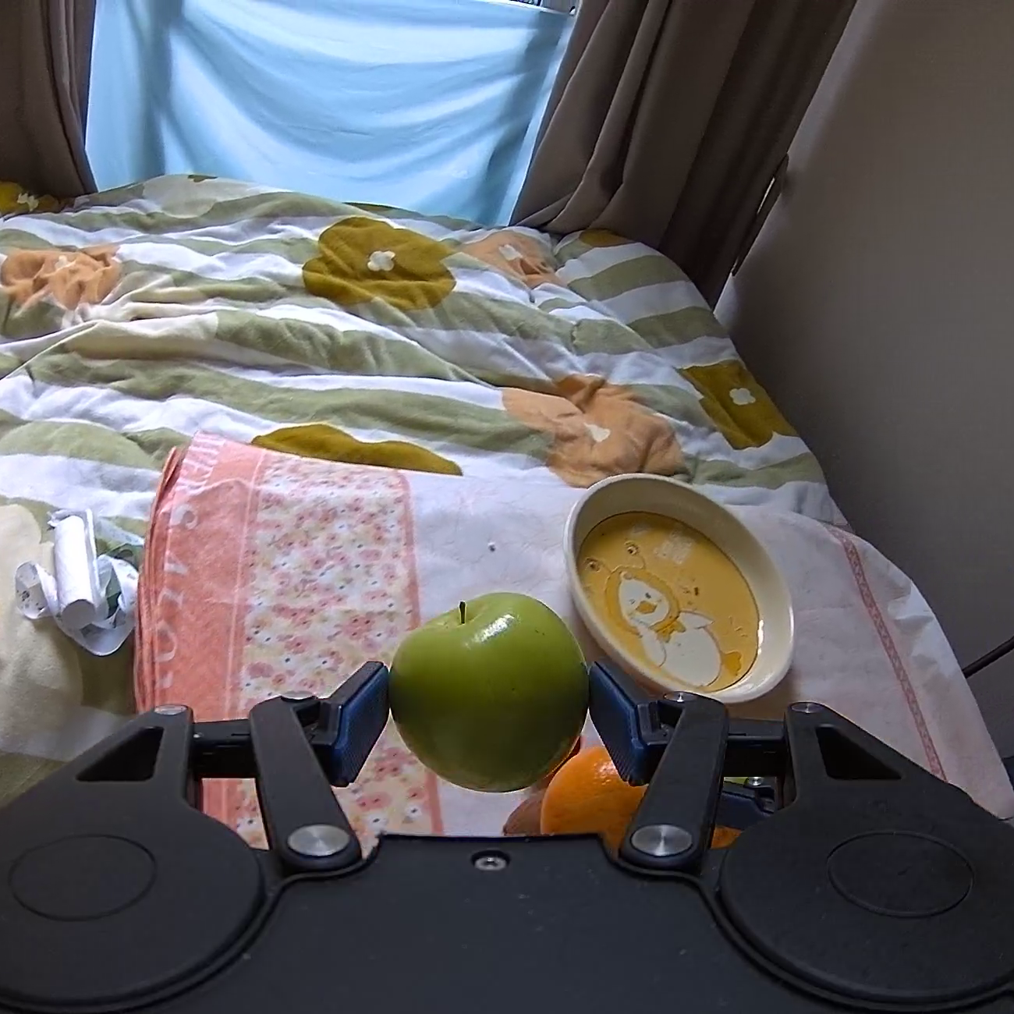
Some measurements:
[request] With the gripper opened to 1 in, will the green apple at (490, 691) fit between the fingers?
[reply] No
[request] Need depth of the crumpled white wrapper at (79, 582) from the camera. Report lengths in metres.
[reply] The camera is 0.446 m from the crumpled white wrapper at (79, 582).
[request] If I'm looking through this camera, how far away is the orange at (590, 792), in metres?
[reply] Looks like 0.184 m.
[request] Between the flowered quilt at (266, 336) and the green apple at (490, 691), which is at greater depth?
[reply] The flowered quilt is the farther one.
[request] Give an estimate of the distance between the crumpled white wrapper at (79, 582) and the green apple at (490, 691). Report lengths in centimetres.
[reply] It comes to 49.9 cm.
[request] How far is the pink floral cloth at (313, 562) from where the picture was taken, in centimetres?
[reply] I'd say 36.4 cm.
